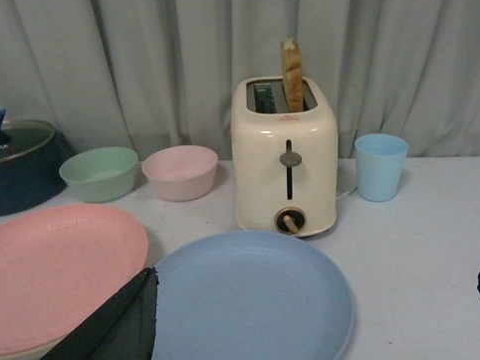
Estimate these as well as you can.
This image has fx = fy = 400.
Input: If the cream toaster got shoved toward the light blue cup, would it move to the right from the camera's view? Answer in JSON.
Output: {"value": "yes"}
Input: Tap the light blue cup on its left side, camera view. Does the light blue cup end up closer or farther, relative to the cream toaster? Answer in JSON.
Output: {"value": "farther"}
